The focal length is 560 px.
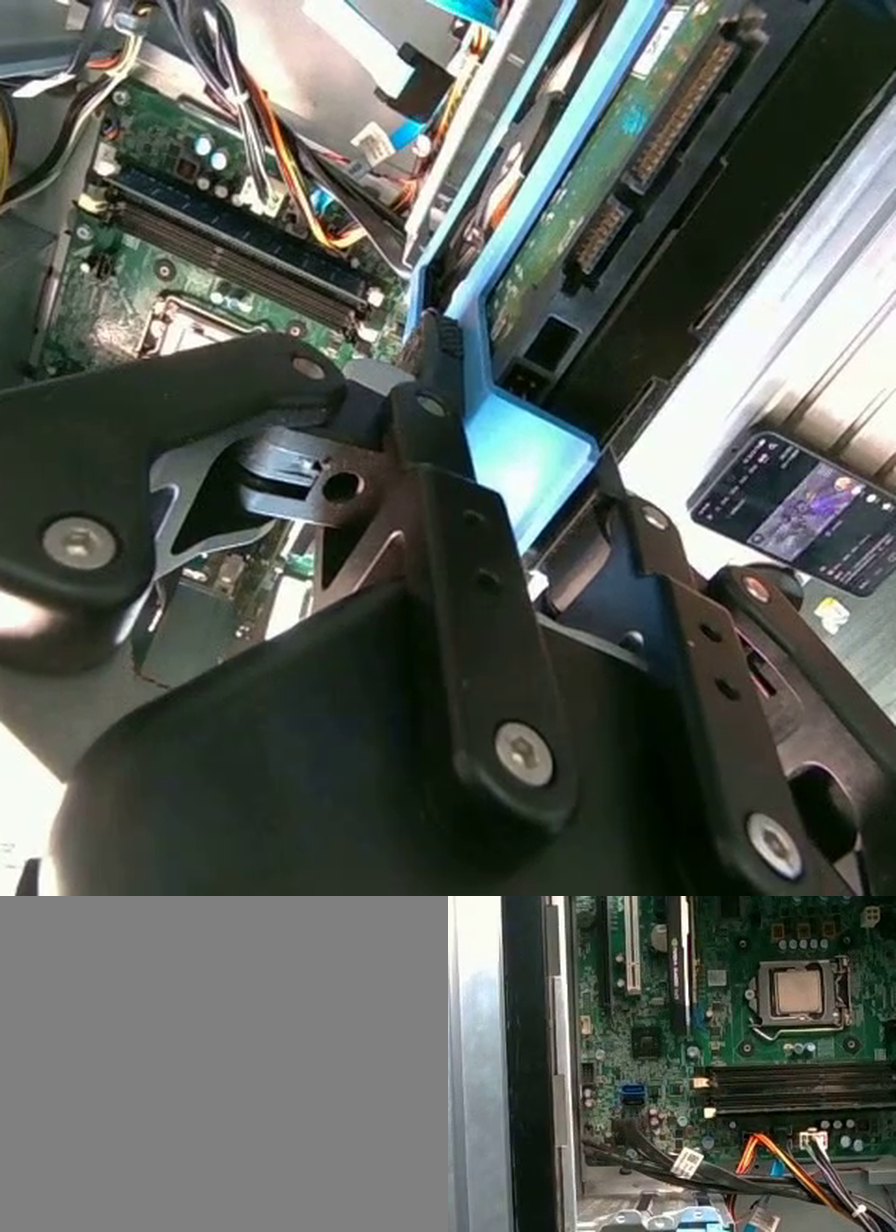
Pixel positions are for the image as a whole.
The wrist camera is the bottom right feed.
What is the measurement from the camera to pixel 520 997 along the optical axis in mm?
250

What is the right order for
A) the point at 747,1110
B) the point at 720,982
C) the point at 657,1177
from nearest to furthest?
the point at 657,1177
the point at 747,1110
the point at 720,982

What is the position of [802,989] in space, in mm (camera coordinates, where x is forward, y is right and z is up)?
(404, 93, 52)

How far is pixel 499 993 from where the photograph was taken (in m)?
0.420

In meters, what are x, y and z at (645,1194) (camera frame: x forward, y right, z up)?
(0.377, -0.018, -0.089)

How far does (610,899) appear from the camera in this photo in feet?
1.363

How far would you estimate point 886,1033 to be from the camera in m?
0.400

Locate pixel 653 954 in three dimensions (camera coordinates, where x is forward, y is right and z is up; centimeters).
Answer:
(41.0, -1.3, 7.6)

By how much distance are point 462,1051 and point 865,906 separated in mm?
312

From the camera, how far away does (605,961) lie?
1.337 ft

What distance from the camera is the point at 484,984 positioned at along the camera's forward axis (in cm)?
42.8

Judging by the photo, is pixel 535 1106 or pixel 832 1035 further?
pixel 832 1035

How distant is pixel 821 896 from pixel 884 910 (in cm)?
4.8

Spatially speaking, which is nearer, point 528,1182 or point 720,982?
point 528,1182

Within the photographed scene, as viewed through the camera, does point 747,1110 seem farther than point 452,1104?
No

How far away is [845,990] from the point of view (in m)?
0.406

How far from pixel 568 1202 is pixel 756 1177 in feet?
0.444

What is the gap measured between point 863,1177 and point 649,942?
22.9 cm

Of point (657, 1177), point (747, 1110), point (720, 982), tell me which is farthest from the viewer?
point (720, 982)

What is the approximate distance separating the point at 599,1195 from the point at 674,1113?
79 mm

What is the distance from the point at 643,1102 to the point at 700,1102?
0.132 feet

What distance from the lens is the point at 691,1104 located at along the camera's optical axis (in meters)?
0.399

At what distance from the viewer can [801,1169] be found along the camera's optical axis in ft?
1.130
